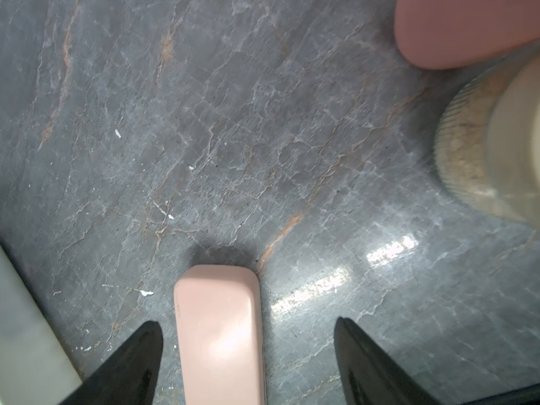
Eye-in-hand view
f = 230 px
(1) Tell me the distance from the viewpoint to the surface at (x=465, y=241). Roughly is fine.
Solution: 16 cm
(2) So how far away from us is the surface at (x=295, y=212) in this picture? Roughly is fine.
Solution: 18 cm
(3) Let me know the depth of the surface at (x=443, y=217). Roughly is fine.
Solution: 16 cm
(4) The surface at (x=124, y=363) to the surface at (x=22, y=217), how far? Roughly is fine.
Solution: 31 cm
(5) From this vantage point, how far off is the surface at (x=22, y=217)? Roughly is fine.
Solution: 24 cm
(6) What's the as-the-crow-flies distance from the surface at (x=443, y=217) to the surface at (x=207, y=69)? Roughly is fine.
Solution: 20 cm
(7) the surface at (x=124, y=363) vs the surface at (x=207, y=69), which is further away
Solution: the surface at (x=207, y=69)
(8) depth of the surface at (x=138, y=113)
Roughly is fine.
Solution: 19 cm
